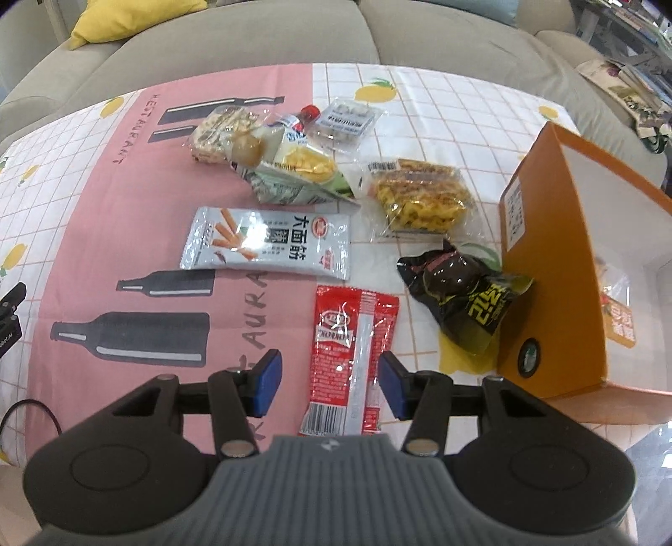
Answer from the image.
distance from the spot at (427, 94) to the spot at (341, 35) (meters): 0.26
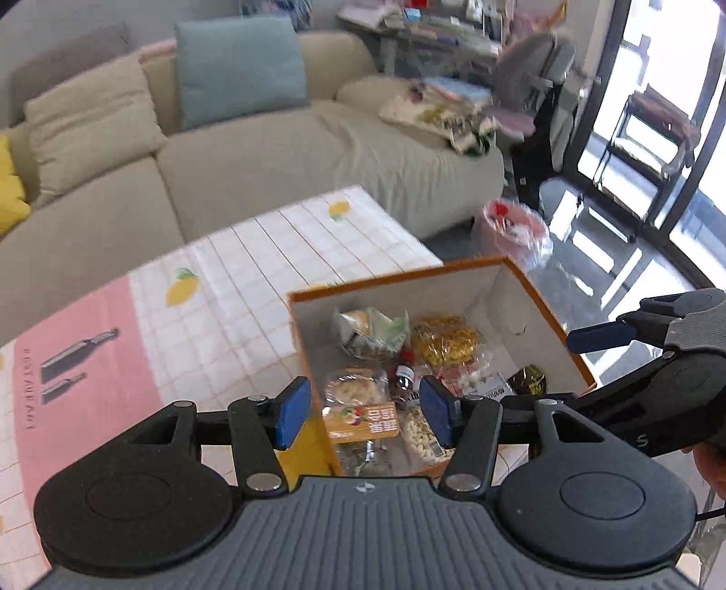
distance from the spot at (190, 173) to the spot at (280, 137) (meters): 0.26
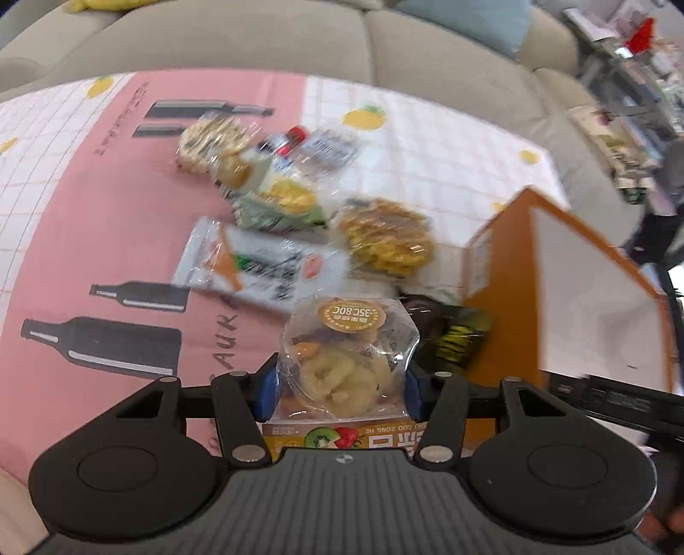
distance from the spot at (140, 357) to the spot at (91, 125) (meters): 0.34
